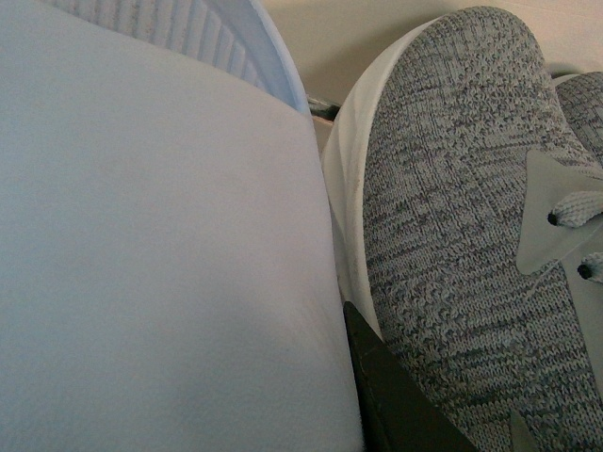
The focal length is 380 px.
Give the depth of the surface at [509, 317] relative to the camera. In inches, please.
~3.7 inches

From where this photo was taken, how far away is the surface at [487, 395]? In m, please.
~0.093 metres

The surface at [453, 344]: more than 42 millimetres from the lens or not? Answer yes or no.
yes

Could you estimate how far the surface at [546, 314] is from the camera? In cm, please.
~9.2 centimetres

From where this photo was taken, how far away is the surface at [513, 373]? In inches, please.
~3.6 inches

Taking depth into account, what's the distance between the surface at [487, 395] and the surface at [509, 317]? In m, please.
~0.020 metres

